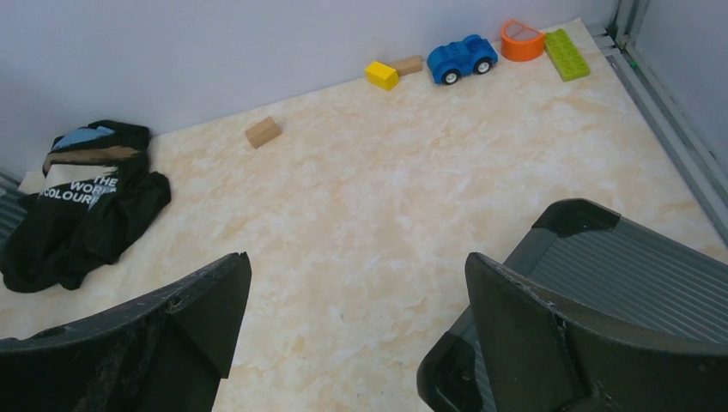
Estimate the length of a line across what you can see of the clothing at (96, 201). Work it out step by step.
Physical size: about 30.0 cm
Opposite edges: (57, 282), (134, 125)
Size in the image = sqrt((134 - 57)^2 + (282 - 125)^2) = 175 px
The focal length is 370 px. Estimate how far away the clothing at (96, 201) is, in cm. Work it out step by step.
Depth = focal length * physical size / size in the image = 370 * 30.0 / 175 = 63.4 cm
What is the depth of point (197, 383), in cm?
10.3
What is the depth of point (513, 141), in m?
0.470
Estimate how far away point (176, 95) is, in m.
0.645
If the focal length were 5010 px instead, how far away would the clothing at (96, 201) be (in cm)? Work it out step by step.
Depth = focal length * physical size / size in the image = 5010 * 30.0 / 175 = 858.9 cm
